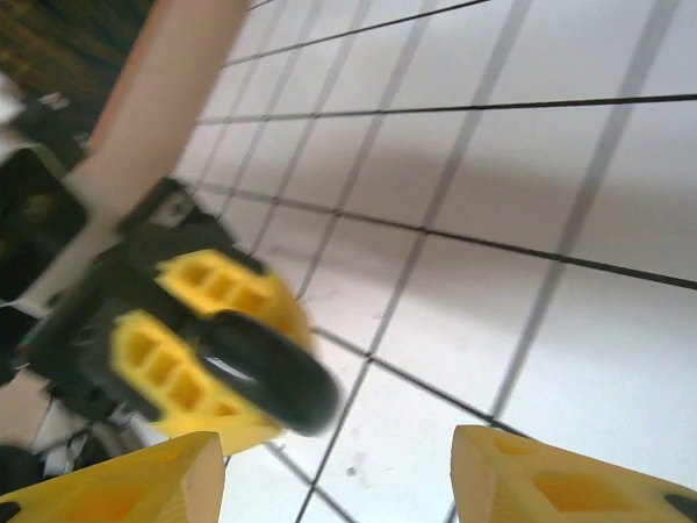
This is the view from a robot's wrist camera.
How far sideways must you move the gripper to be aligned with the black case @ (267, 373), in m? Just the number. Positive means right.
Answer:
-0.017
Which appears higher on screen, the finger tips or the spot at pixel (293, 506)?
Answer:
The finger tips.
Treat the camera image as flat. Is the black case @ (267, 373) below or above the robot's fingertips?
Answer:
Above.
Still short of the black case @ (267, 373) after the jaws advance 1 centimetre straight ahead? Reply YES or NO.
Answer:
YES.
